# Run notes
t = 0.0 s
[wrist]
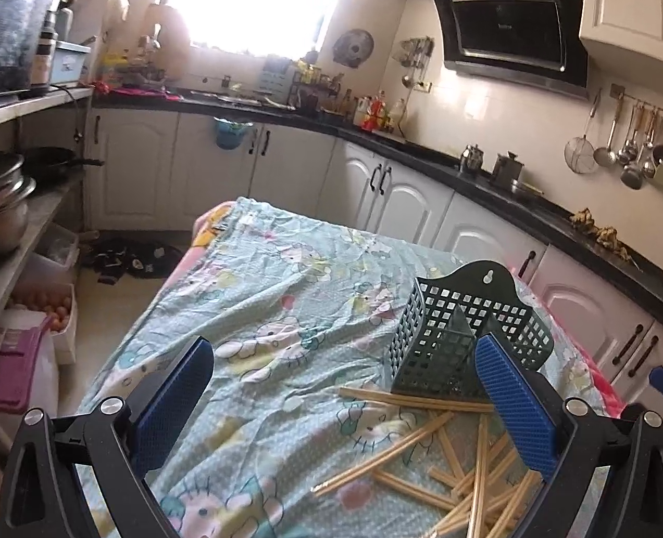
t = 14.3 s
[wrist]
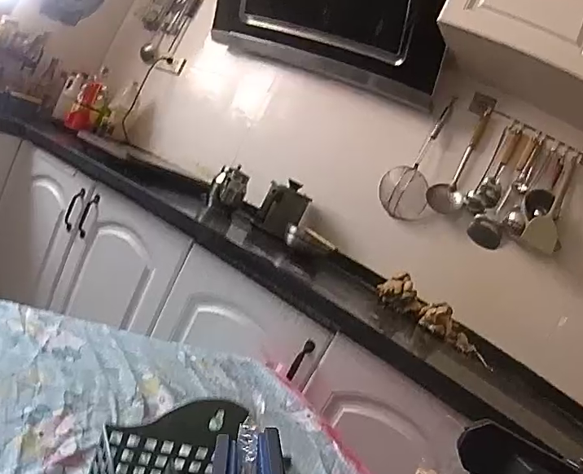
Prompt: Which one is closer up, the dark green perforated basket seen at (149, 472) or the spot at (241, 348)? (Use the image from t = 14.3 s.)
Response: the dark green perforated basket seen at (149, 472)

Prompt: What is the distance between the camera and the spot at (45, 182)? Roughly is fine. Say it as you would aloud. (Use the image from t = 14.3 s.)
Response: one thousand four hundred ten millimetres

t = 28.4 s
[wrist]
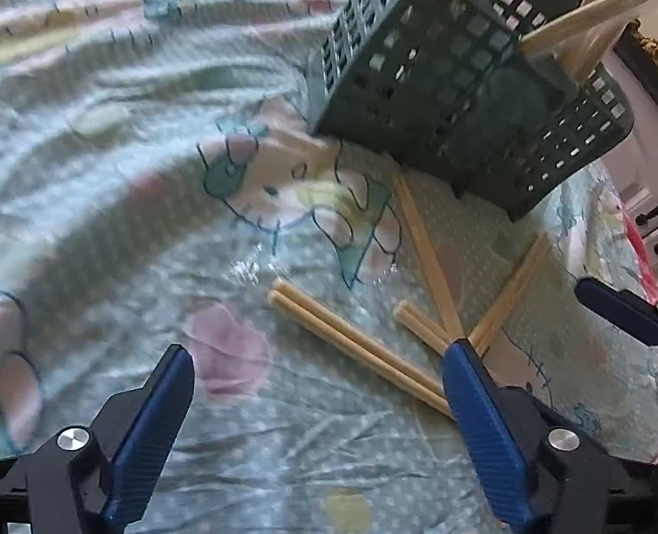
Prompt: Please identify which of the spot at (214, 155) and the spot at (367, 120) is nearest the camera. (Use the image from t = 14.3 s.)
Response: the spot at (367, 120)

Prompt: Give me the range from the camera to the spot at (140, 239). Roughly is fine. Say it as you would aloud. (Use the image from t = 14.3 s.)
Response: one thousand two hundred millimetres

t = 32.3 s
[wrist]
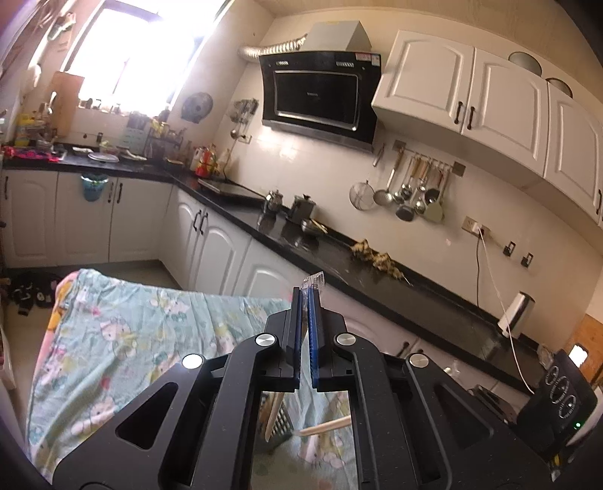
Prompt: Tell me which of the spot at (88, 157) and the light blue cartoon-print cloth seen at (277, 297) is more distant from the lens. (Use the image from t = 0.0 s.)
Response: the spot at (88, 157)

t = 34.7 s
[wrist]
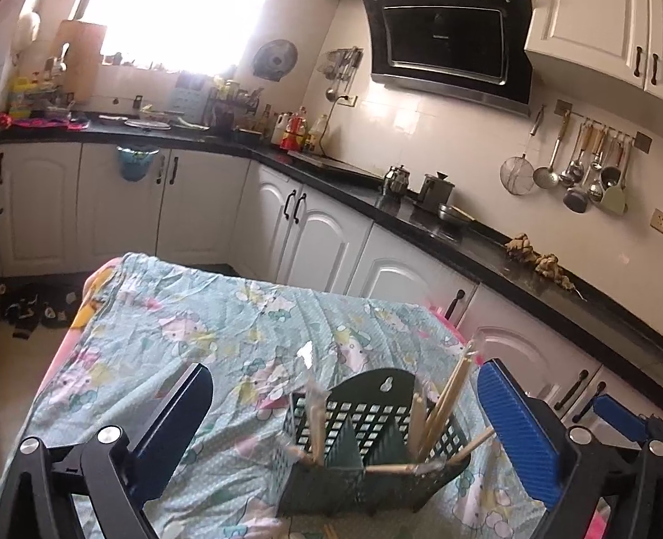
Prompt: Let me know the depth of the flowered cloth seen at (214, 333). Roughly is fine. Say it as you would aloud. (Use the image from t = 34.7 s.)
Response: four hundred ninety-one millimetres

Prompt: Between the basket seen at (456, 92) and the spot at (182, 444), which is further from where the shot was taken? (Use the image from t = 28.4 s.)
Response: the basket seen at (456, 92)

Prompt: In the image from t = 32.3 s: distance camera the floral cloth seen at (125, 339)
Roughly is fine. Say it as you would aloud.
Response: three hundred seventy-three millimetres

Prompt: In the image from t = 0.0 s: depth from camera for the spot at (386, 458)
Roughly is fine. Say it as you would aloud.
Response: two hundred fifty-seven millimetres

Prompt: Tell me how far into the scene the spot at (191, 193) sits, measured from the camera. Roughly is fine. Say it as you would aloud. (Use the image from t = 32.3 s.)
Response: one thousand two hundred fifty-six millimetres

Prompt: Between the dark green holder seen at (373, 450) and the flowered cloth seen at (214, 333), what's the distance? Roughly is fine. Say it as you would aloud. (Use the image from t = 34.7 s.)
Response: three hundred six millimetres

